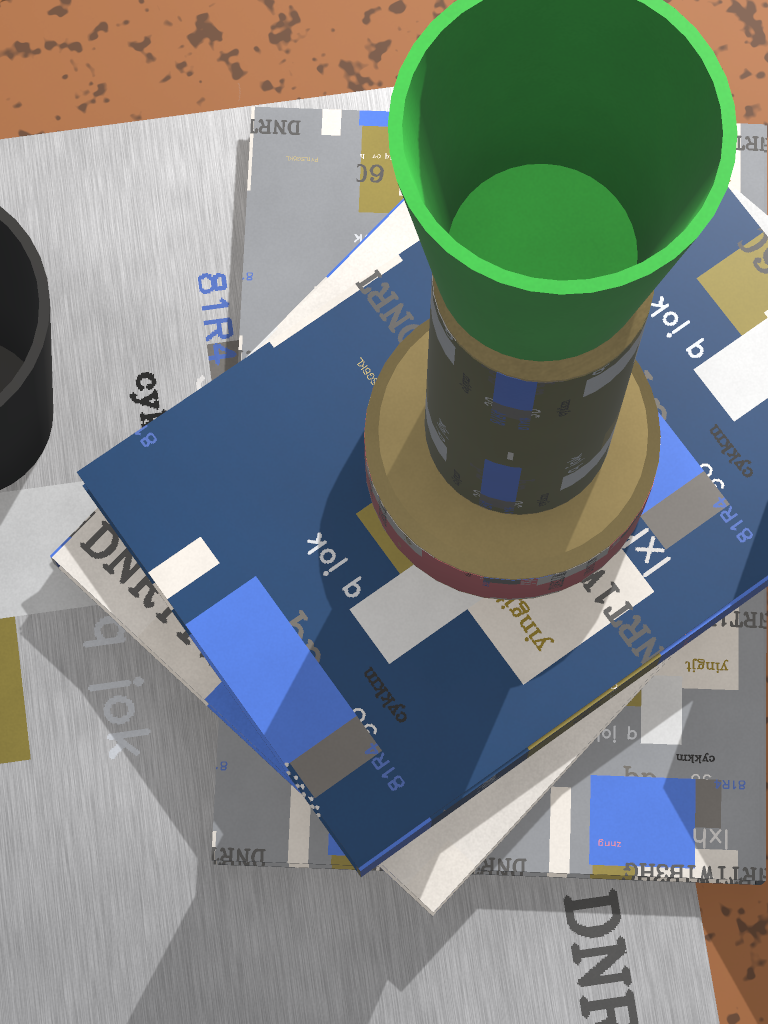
Is the distance from the camera to pixel column 361, row 276 greater than the distance to the cup located at column 558, row 162? Yes or no?
Answer: yes
How far is pixel column 128, row 541 from me, looking through this camera? Give it in centimetres. A rough figure will do.
Answer: 79 cm
i need the depth for pixel column 541, row 987
Give it in centimetres. A rough figure will do.
Answer: 79 cm
Tell me the distance from the camera to pixel column 123, row 994. Give it in centimetres. A rough figure will do.
Answer: 79 cm
Work out how far pixel column 219, row 141 is from the camera's viewpoint. Give it in centimetres. A rough figure will do.
Answer: 86 cm
